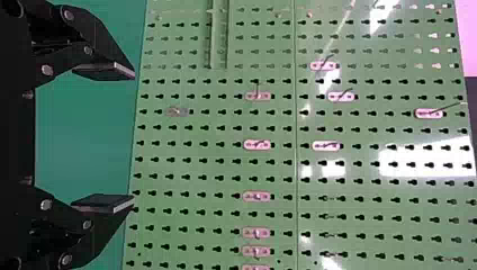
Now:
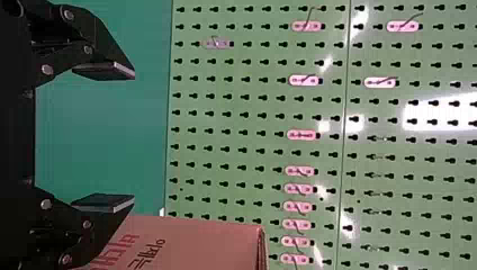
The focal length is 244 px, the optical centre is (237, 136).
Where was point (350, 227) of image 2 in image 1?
out of view
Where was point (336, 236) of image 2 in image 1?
out of view
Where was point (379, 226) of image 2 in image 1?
out of view
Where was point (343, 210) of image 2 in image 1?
out of view
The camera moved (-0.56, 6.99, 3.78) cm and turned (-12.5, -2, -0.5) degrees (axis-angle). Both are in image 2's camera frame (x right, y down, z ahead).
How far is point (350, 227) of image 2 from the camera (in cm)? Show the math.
Same point in image 1: out of view, so can't triangulate
Estimated depth ≈ 67.9 cm
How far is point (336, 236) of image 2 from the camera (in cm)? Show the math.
Same point in image 1: out of view, so can't triangulate
Estimated depth ≈ 67.5 cm
